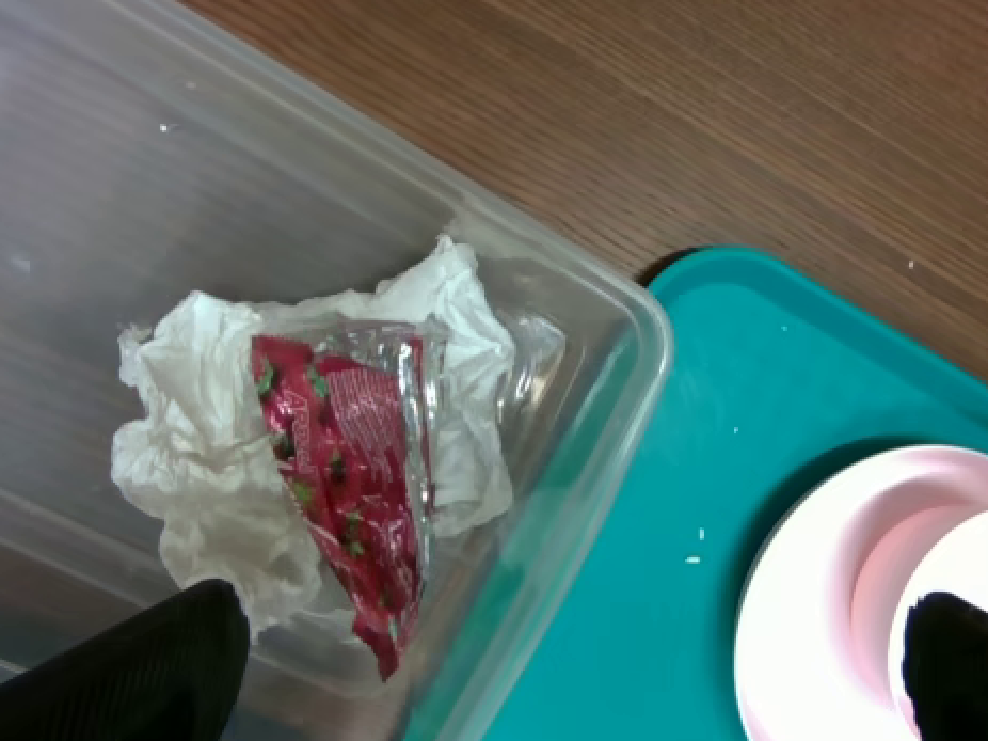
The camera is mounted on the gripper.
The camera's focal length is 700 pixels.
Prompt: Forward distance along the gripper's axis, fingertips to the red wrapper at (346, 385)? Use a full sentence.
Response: Depth-wise, along the approach, the red wrapper at (346, 385) lies in front of the fingers by 5.5 in.

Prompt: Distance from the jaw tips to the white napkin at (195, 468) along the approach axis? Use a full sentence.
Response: The forward offset of the white napkin at (195, 468) from the gripper's fingertips along the gripper's axis is 5.3 in.

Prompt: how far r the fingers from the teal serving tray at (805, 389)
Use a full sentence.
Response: The gap between the jaw tips and the teal serving tray at (805, 389) is about 10.2 in.

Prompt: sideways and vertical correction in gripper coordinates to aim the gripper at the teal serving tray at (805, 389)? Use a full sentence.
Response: To center the teal serving tray at (805, 389) on the tool axis, the gripper moves 4.3 in right and 3.1 in down.

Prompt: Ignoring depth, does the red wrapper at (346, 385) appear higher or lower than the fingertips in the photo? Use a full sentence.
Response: In the photo, the red wrapper at (346, 385) appears higher than the fingertips.

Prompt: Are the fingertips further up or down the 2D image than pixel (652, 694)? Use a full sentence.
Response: In the 2D image, the fingertips appear further up.

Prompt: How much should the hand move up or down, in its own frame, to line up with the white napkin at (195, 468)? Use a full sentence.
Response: The up/down move of the end effector in its own frame that lines it up with the white napkin at (195, 468) is 2.6 in down.

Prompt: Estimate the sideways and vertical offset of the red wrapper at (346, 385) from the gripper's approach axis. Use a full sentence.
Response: The in-plane displacement from the gripper axis to the red wrapper at (346, 385) amounts to 3.1 in left and 1.4 in down.

